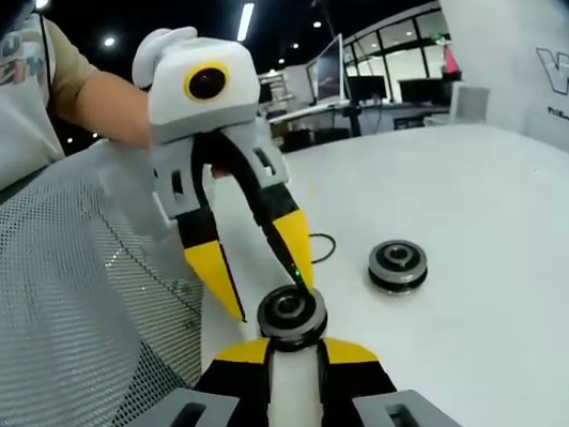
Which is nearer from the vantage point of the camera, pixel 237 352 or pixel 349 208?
pixel 237 352

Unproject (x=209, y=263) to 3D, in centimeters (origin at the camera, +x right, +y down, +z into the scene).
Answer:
(-4.3, 2.8, 12.1)

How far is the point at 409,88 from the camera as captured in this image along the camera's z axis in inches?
98.98

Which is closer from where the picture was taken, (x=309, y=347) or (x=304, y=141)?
(x=309, y=347)

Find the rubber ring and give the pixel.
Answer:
[293,335]

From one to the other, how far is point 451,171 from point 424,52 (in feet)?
11.04

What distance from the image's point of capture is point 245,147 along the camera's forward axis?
0.498 feet

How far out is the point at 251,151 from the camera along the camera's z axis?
15.1cm

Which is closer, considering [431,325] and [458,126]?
[431,325]

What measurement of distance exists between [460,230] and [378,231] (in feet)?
0.28

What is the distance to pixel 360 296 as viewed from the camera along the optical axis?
140 millimetres

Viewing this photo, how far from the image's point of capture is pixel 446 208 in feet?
0.67

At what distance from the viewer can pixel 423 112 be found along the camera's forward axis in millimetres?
1655

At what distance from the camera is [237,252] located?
227mm

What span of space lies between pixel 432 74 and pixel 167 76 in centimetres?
354.8

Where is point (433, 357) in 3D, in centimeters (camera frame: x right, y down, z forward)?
(8.0, 7.7, 8.4)

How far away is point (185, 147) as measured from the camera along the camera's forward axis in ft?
0.48

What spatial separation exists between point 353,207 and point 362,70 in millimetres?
4464
